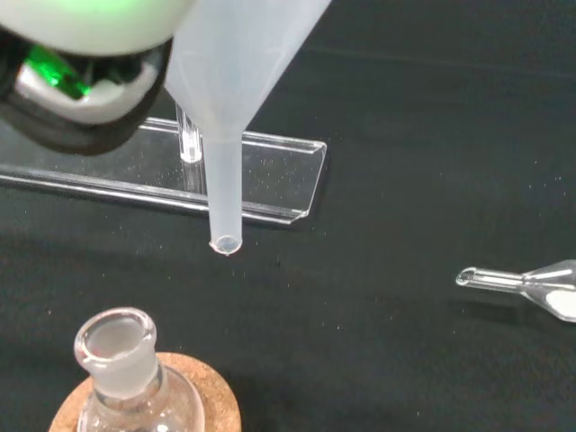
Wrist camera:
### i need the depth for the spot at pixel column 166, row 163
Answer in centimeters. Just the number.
42.0

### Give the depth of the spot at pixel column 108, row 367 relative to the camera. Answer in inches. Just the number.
7.4

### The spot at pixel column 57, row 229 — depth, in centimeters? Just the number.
36.6

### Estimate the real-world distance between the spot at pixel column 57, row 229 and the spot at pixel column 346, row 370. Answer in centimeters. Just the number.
21.1

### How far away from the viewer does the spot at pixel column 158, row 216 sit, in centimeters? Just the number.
38.0

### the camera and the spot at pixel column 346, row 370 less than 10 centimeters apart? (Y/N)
N

